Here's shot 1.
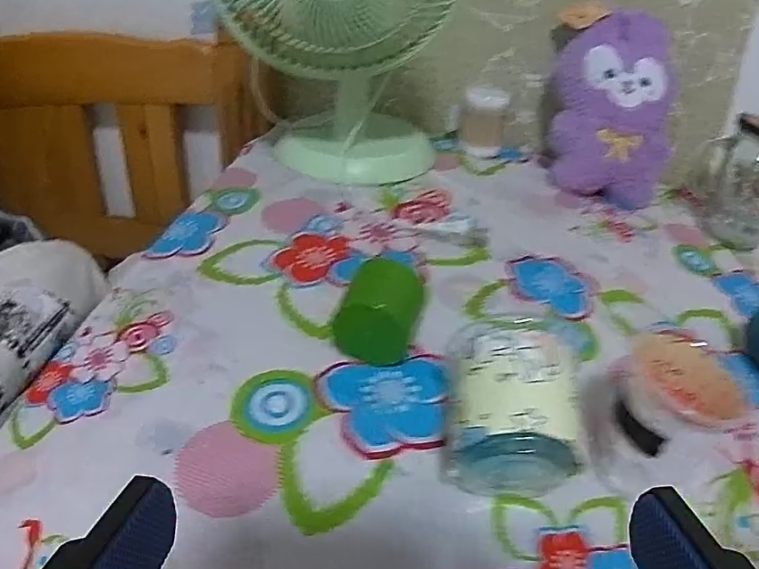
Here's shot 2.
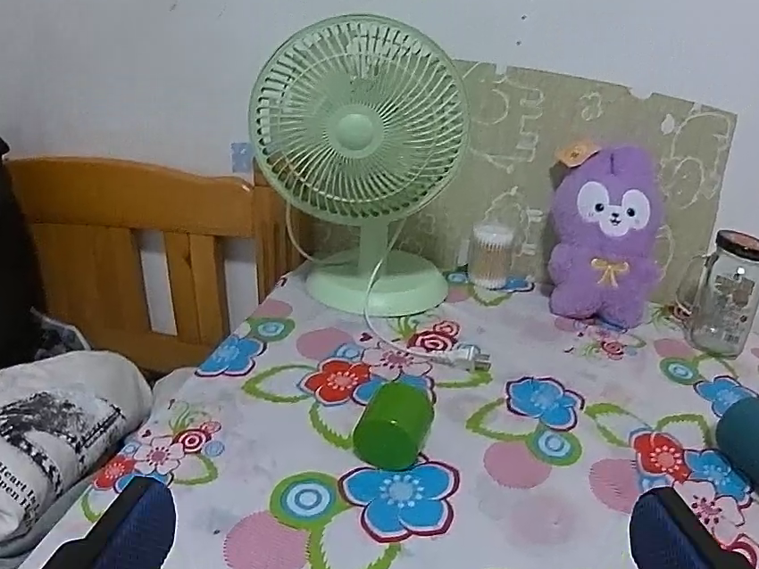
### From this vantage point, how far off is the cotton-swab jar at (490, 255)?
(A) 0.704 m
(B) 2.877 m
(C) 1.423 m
(A)

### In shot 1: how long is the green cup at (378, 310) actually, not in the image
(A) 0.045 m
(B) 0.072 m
(B)

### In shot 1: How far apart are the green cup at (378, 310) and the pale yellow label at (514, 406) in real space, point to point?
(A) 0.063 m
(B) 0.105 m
(B)

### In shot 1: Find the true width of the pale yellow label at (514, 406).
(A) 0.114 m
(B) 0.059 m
(B)

